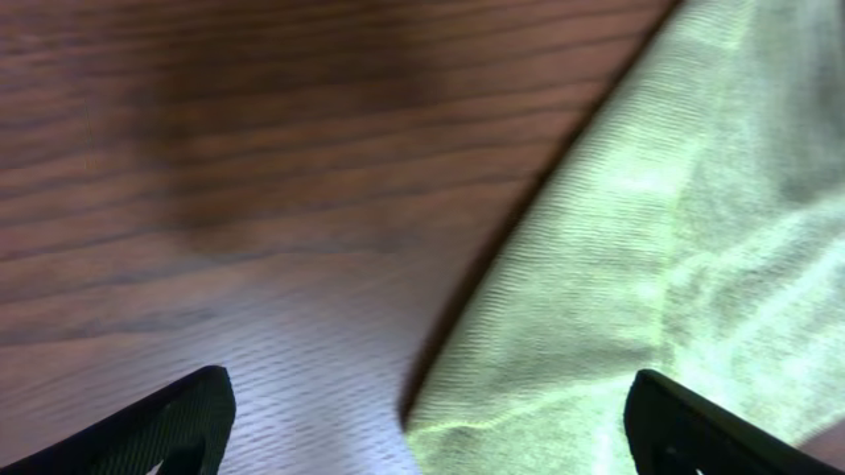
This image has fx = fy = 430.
Fingertips to the cloth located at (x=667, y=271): how far? Spell it out.
eighteen centimetres
